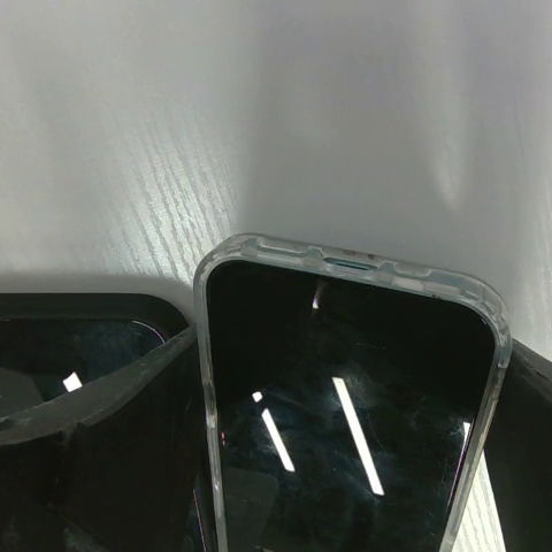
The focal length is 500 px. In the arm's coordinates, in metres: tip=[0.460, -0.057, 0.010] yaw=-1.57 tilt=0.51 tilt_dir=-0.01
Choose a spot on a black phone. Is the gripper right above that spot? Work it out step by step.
Black phone: pixel (351, 361)
Spot straight below the gripper: (341, 333)
Gap right in the picture ≈ 0.002 m
Gap up in the picture ≈ 0.010 m (measured in the arm's xy plane; from this camera angle, the point appears below the landing spot)
Picture right, in the arm's axes = (cos(yaw), sin(yaw)) = (cos(-1.57), sin(-1.57)) = (0.001, -1.000)
Picture up, in the arm's axes = (-sin(yaw), cos(yaw)) = (1.000, 0.001)
Move = gap right · picture right + gap up · picture up = 0.002 · (0.001, -1.000) + 0.010 · (1.000, 0.001) = (0.010, -0.002) m
New position = tip + move = (0.460, -0.057) + (0.010, -0.002) = (0.470, -0.059) m
Distance to move = √(0.010² + (-0.002)²) = 0.010 m
Lined up (within 0.02 m)? 0.010 < 0.02, so yes
